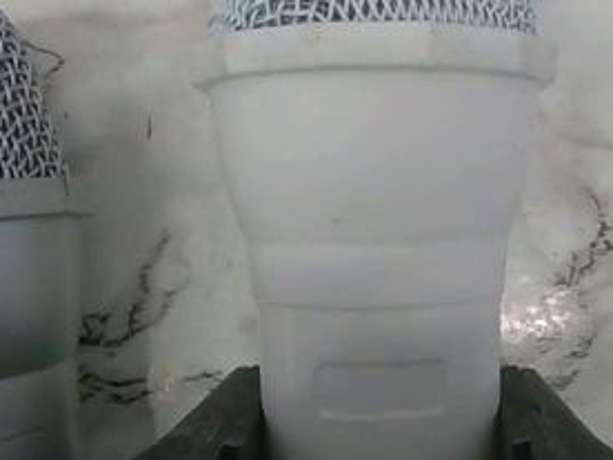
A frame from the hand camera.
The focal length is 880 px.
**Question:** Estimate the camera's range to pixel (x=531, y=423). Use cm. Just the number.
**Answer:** 10.6

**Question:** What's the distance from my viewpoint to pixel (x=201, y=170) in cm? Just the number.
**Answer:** 15.9

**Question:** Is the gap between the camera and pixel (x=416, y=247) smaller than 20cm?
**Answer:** yep

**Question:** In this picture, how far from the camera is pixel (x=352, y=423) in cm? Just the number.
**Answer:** 10.7

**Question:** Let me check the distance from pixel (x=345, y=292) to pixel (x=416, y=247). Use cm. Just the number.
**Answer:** 1.0

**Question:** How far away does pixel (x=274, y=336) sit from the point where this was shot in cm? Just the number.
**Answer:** 11.2

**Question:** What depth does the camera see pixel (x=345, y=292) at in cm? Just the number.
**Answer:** 10.5

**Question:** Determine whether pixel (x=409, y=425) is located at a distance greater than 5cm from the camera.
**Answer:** yep

